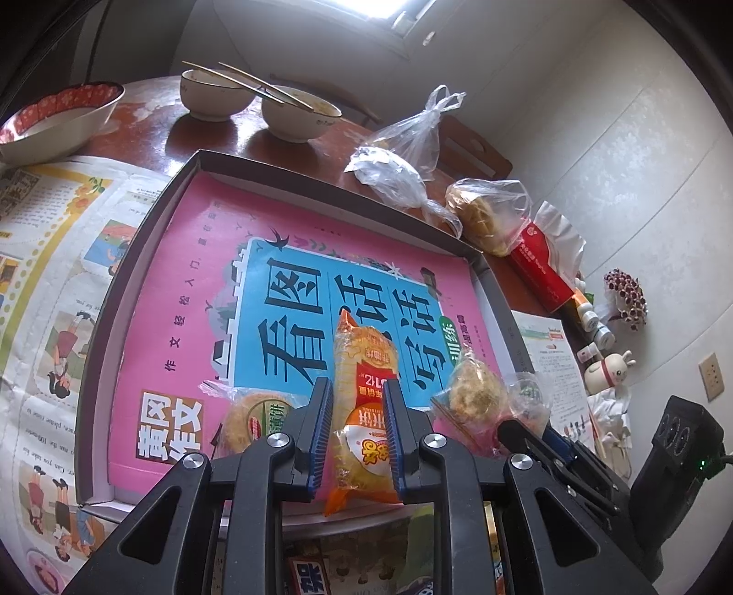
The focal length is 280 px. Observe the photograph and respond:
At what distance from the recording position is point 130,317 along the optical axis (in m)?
0.106

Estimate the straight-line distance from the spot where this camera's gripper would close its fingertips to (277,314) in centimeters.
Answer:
6.6

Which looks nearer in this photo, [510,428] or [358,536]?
[358,536]

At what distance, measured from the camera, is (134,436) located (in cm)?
8.4

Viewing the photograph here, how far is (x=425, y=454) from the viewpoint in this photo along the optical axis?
0.248 feet

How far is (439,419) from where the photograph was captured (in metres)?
0.169

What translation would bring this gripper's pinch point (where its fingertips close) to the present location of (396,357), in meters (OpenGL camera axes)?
(0.020, 0.010, -0.028)

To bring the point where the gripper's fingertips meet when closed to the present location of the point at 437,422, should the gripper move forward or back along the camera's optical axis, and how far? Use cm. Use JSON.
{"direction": "forward", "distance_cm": 3.9}

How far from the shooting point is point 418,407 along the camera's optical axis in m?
0.173

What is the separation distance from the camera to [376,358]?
0.480ft

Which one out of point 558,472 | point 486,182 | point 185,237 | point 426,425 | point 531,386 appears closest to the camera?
point 426,425

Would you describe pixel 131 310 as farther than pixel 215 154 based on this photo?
No

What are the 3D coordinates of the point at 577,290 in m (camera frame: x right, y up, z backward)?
(0.484, 0.051, -0.498)

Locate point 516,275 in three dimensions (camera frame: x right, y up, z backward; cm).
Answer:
(28.9, 7.1, -46.6)

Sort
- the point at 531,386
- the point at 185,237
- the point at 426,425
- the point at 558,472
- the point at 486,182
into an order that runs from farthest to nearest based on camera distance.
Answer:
the point at 486,182, the point at 531,386, the point at 185,237, the point at 558,472, the point at 426,425

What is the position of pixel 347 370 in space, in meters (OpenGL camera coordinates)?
(-0.006, -0.027, -0.135)

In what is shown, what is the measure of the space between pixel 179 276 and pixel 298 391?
9.3cm

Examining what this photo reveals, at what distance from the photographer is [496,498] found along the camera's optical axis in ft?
0.207

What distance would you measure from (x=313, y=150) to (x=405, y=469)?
38.6 cm

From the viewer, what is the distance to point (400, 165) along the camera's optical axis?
0.988ft

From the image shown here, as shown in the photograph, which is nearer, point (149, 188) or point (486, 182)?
point (149, 188)

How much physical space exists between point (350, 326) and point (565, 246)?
496mm

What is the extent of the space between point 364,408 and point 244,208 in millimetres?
162

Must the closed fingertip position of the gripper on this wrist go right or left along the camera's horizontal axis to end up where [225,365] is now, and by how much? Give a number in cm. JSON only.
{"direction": "left", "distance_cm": 6.7}

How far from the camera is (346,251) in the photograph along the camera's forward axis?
0.222m

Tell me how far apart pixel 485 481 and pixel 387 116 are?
4.309ft

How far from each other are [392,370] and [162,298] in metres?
0.131
